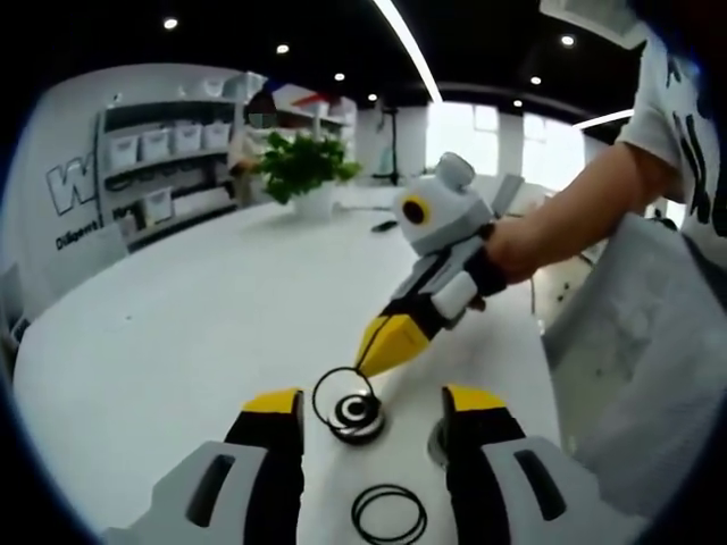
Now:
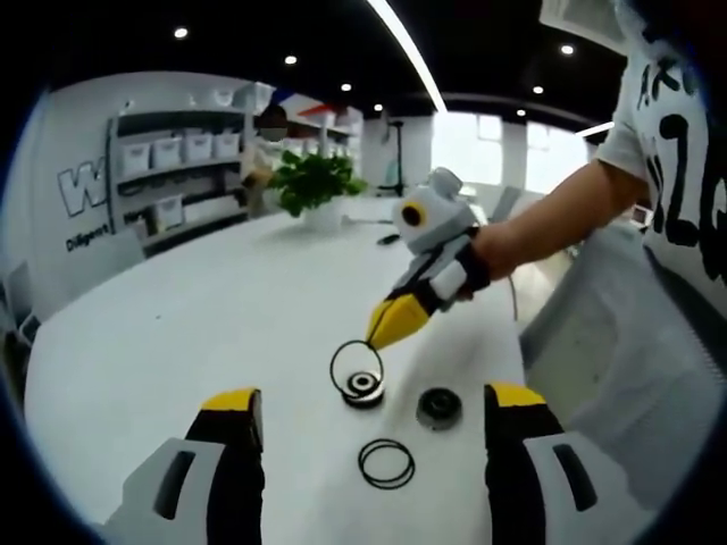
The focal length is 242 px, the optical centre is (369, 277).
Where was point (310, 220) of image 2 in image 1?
[300, 208]
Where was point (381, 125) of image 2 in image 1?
[375, 114]
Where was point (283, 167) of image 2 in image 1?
[270, 152]
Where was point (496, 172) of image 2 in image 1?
[493, 163]
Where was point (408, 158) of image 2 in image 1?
[403, 148]
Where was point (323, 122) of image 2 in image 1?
[316, 111]
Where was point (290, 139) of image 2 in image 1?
[281, 128]
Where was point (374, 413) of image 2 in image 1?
[372, 450]
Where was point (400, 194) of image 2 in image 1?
[395, 184]
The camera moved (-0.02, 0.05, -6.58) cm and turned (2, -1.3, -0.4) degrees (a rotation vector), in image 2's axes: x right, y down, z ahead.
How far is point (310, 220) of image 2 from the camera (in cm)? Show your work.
Same point in image 1: (300, 208)
Lens distortion: small
With the camera's turn undone = (300, 208) rotated by (-2, 1.3, 0.4) degrees = (307, 217)
Parallax in x = 307 - 310 = -3 px, too small to triangulate
Estimated depth ≈ 84.8 cm
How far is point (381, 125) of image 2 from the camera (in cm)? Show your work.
Same point in image 1: (375, 114)
Lens distortion: too large to triangulate
Estimated depth ≈ 441.1 cm
